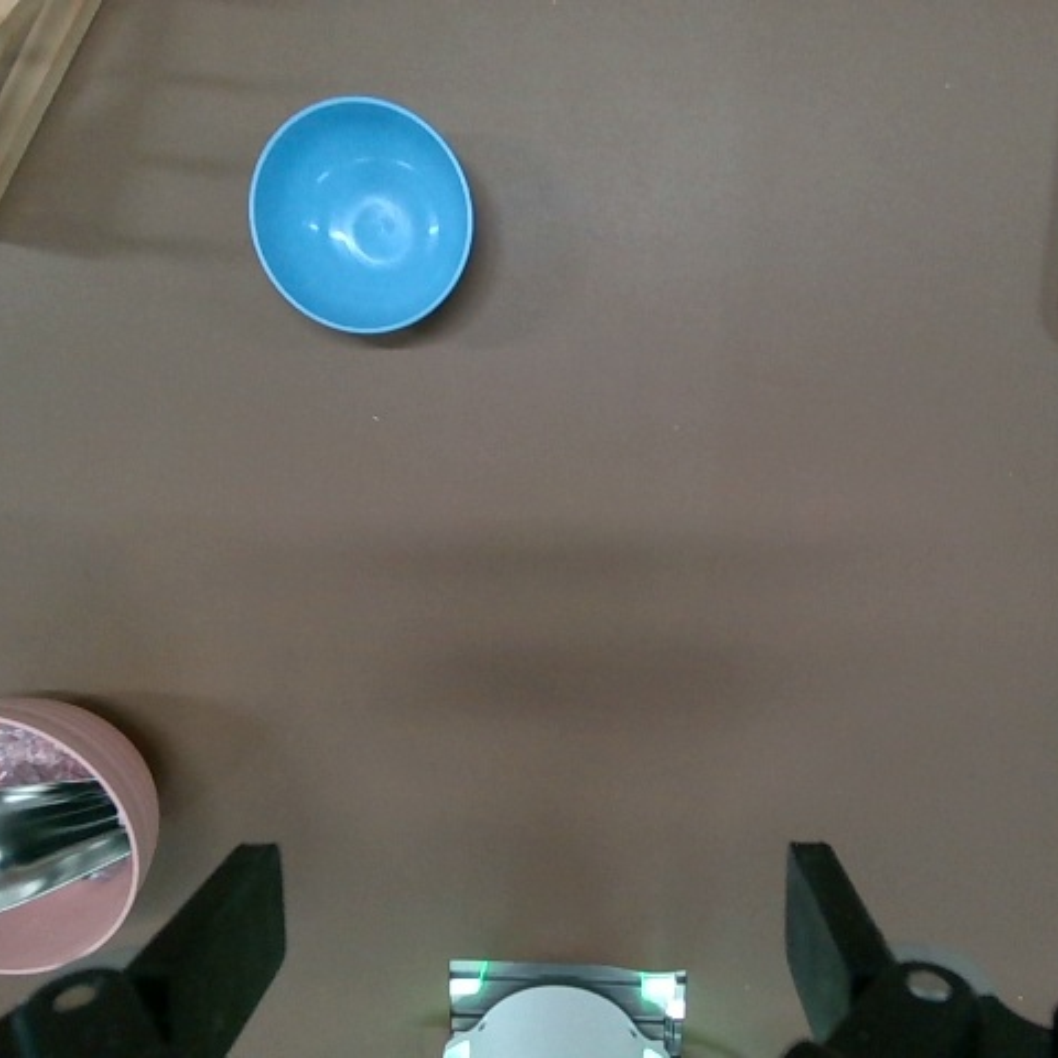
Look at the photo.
[request] What would you say the width of the blue bowl near (360, 199) is (inches)?
[reply] approx. 5.2 inches
